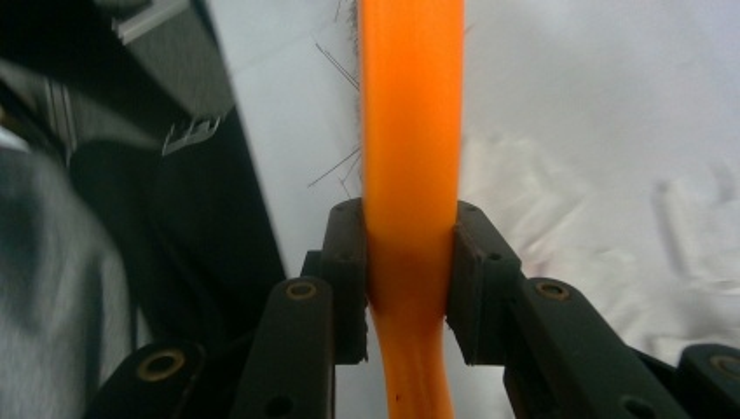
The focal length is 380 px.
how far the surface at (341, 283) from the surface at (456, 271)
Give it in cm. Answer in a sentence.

It's about 2.9 cm.

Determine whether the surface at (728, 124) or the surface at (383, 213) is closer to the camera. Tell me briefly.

Looks like the surface at (383, 213).

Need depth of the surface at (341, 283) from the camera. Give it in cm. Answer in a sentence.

The depth is 7.6 cm.

